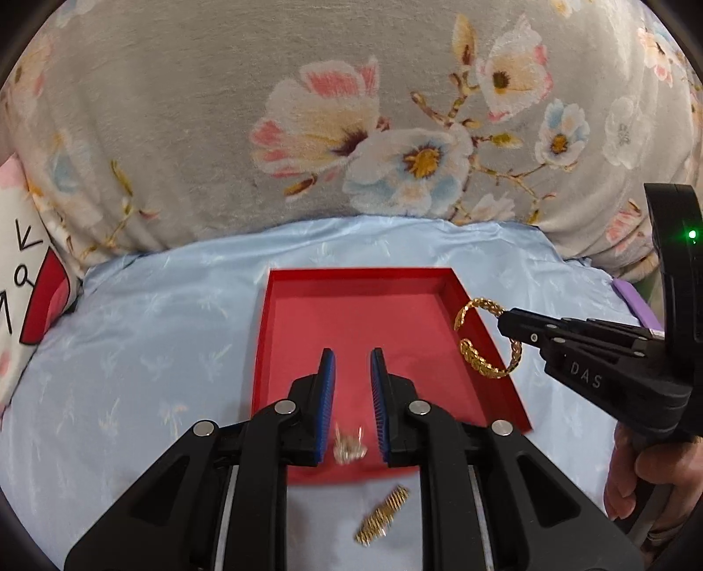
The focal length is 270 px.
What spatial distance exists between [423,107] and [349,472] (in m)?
0.450

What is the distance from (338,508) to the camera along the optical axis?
169 mm

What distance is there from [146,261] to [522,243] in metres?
0.729

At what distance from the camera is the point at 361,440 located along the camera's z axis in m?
0.221

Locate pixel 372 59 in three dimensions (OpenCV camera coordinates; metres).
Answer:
(0.026, -0.286, 0.255)

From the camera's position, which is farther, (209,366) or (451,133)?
(451,133)

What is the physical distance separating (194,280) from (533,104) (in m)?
0.621

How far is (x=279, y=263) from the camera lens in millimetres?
376

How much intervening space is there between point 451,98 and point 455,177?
0.154 m

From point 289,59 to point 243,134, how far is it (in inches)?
4.70

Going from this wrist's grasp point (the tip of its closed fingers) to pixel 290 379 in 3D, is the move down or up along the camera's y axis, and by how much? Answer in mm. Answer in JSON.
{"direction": "down", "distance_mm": 65}

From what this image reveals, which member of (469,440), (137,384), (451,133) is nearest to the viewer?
(469,440)

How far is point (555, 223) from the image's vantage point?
0.497 metres

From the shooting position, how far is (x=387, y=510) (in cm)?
16.7

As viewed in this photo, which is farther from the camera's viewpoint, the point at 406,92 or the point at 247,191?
the point at 247,191

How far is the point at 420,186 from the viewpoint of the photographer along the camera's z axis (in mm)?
438

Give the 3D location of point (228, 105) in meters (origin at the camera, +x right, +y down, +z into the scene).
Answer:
(-0.158, -0.230, 0.264)

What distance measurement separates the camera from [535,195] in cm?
47.4

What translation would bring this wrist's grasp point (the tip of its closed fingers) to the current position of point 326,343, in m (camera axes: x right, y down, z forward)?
(-0.029, 0.033, 0.176)

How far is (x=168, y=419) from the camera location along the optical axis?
0.205m

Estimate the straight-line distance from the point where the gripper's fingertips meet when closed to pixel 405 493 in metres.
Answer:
0.163

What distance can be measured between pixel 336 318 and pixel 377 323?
0.052 meters

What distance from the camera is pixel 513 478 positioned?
1.66 inches

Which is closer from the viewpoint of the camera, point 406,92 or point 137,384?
point 137,384

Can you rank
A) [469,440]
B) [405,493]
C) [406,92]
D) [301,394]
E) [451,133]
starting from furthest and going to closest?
[451,133] → [406,92] → [405,493] → [301,394] → [469,440]

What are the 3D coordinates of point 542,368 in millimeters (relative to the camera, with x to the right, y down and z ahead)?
(261, 114, 290)

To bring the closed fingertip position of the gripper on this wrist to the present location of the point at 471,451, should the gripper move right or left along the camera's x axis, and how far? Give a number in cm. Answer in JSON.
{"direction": "right", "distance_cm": 3.4}
